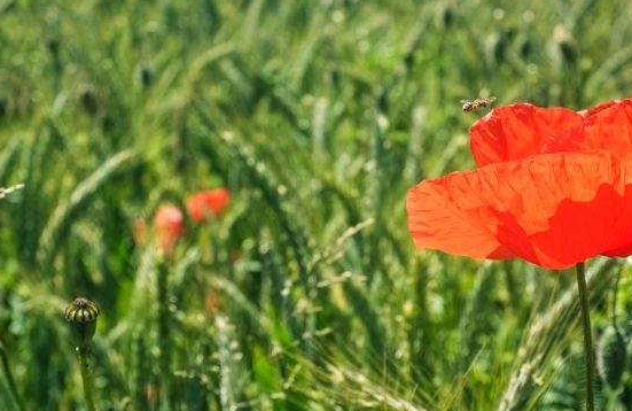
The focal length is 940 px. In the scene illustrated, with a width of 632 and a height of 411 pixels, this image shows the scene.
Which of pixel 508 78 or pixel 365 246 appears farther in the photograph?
pixel 508 78

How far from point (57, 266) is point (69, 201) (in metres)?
0.13

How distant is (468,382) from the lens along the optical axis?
863 millimetres

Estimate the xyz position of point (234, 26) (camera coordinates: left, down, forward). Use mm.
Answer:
(245, -534, 2841)

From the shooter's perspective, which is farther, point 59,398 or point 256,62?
point 256,62

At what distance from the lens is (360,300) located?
1035 millimetres

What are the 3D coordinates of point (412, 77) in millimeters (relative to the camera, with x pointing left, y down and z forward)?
(-194, -259, 1943)

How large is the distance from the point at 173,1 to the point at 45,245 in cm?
214

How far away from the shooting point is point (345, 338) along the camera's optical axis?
114 cm

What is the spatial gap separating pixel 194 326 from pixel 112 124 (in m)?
0.96

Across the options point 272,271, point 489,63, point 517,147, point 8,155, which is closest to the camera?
point 517,147

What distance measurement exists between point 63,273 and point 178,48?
1455 millimetres

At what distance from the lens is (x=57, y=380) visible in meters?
1.34

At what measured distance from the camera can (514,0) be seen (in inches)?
146

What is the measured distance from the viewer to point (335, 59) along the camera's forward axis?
2.24 meters

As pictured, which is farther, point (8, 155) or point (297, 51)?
point (297, 51)

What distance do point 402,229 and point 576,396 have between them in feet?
1.14

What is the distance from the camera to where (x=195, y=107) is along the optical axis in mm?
1572

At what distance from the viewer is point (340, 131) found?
6.42 ft

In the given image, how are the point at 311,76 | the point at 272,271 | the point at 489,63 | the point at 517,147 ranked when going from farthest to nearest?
the point at 311,76 → the point at 489,63 → the point at 272,271 → the point at 517,147

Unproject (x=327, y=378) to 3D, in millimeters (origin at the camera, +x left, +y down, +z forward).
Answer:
(-10, 152, 829)

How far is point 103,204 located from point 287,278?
0.68 metres

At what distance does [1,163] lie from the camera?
144 cm
